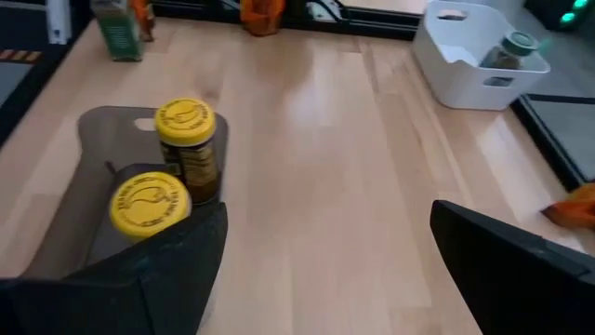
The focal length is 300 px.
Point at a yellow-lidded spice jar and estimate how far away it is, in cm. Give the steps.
Location: (184, 116)
Edge pixels: (163, 152), (214, 149)
Apparent size = √((214 − 163)² + (152 − 149)²) = 51 px
Actual size ≈ 4.2 cm
Distance = focal length × actual size ÷ apparent size = 300 × 4.2 ÷ 51 = 24.7 cm
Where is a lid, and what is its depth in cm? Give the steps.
Location: (519, 43)
Edge pixels: (505, 36), (534, 51)
Apparent size = √((534 − 505)² + (51 − 36)²) = 33 px
Actual size ≈ 4.2 cm
Distance = focal length × actual size ÷ apparent size = 300 × 4.2 ÷ 33 = 38.2 cm
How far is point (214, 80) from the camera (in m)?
0.452
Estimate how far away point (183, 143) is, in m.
0.245
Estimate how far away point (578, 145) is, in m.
1.864
